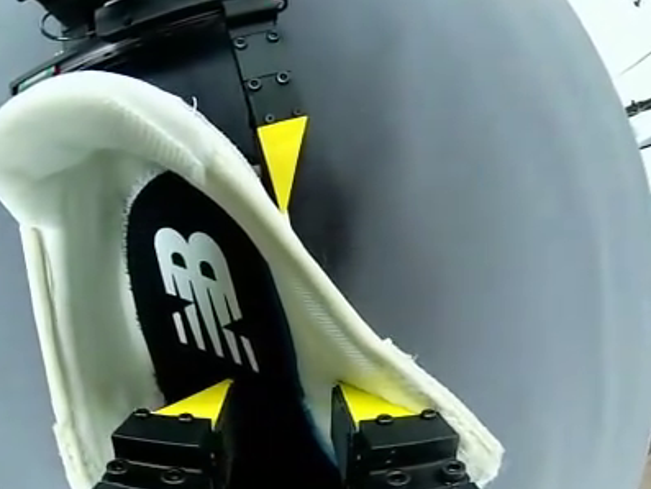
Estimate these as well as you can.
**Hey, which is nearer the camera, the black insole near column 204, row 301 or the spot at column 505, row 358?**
the black insole near column 204, row 301

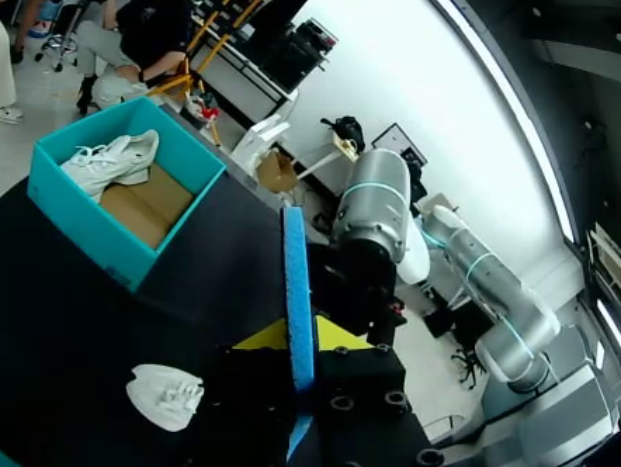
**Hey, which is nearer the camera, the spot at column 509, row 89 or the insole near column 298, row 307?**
the insole near column 298, row 307

